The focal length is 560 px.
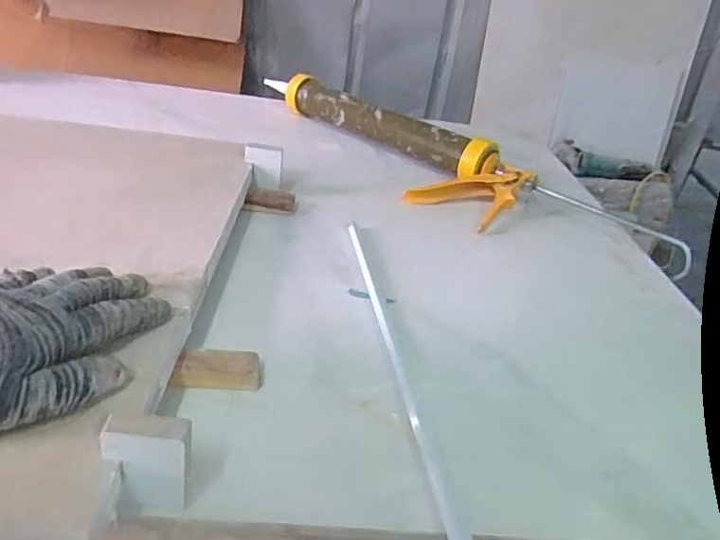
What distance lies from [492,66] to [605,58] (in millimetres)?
278

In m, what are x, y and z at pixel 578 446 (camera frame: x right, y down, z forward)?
(0.148, 0.120, 0.383)

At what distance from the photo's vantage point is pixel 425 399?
40.6 cm

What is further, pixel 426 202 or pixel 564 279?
pixel 426 202

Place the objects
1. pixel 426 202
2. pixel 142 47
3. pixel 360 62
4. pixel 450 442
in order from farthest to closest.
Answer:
1. pixel 360 62
2. pixel 142 47
3. pixel 426 202
4. pixel 450 442

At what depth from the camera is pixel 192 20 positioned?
1.214 meters

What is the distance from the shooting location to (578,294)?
0.558m

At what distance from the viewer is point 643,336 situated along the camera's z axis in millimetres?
510

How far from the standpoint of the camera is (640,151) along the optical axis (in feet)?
4.916

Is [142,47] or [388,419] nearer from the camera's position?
[388,419]

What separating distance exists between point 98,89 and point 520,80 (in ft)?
3.414

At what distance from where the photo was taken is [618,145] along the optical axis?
1.502 m

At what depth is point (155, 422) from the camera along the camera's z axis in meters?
0.287

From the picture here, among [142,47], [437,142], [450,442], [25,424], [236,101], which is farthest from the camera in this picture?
[142,47]

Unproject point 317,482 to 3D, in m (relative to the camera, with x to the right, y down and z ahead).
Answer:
(-0.025, 0.125, 0.332)

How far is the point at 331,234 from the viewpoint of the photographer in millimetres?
600

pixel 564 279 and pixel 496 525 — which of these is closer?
pixel 496 525

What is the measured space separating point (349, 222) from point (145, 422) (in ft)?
1.242

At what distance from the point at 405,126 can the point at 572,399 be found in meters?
0.507

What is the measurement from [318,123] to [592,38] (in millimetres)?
878

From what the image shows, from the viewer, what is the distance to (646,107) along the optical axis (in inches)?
56.80

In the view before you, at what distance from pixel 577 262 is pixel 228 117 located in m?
0.598

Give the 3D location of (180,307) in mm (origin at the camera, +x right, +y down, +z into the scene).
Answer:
(-127, 27, 400)
